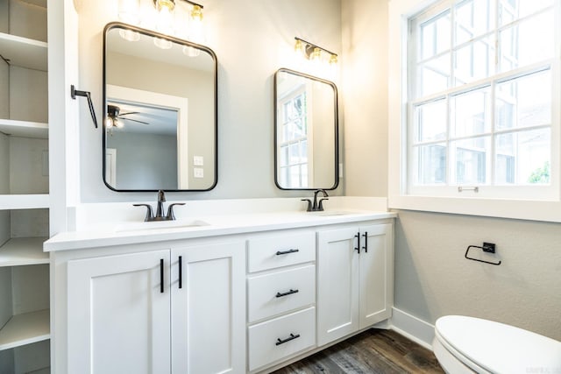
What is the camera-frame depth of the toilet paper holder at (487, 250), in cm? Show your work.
Edges: (463, 254), (501, 262)
True span across the view: about 20.9 cm
Span in the image = sqrt((501 - 463)^2 + (262 - 254)^2) = 39 px
Focal length: about 250 px
Depth = focal length * true span / span in the image = 250 * 20.9 / 39 = 134.0 cm
